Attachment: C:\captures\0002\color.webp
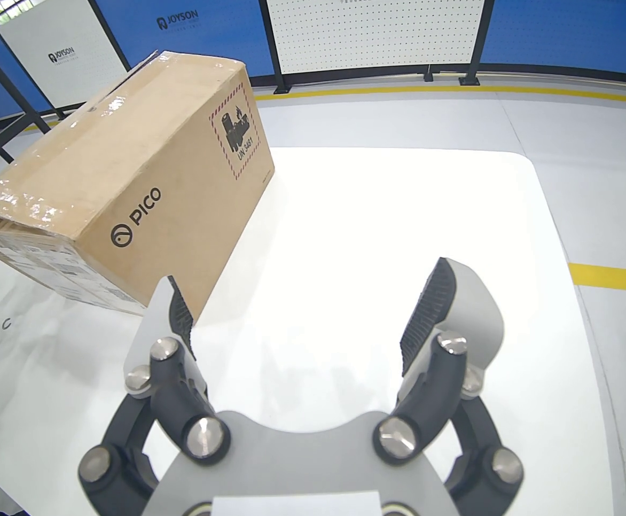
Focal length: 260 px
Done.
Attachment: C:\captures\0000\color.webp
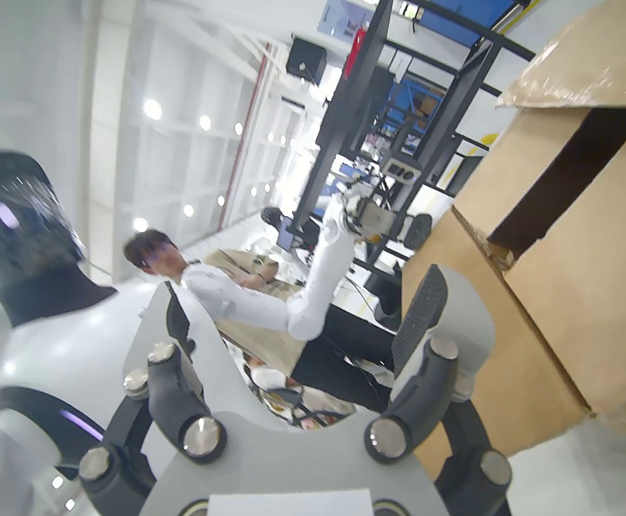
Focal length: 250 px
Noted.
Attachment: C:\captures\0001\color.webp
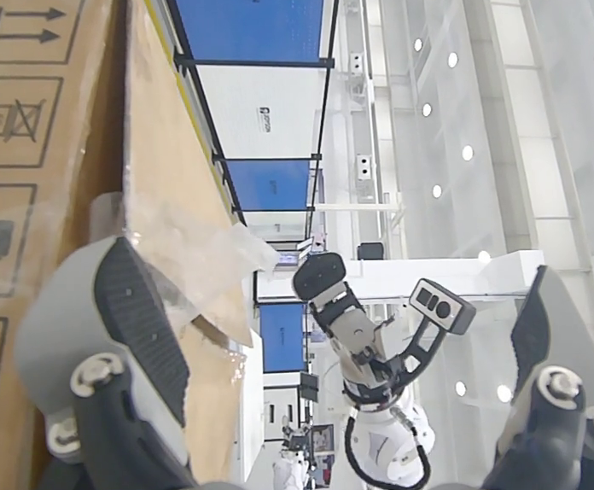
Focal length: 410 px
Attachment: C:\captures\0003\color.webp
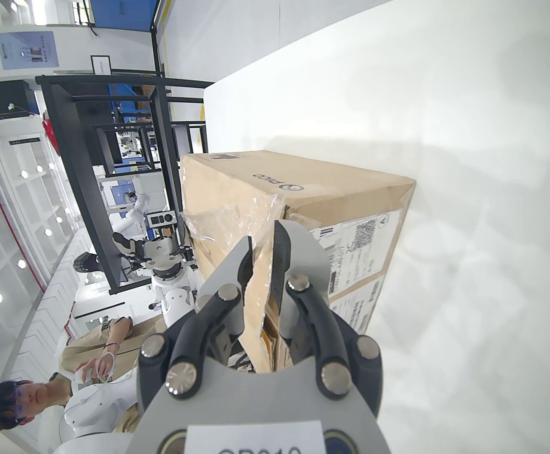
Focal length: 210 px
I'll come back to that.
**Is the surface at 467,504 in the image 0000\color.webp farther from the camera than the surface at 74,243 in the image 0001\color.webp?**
No.

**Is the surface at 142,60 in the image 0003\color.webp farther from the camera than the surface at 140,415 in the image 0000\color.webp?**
Yes.

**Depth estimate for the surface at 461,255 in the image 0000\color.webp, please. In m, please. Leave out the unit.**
0.266

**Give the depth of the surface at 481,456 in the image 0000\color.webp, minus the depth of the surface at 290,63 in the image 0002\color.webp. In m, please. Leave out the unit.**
-1.999

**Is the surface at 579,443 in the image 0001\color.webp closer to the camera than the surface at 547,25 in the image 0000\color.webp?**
Yes.

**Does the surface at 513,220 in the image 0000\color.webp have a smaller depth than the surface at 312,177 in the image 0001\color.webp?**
Yes.

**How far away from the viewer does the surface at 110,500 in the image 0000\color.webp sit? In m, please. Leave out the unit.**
0.057

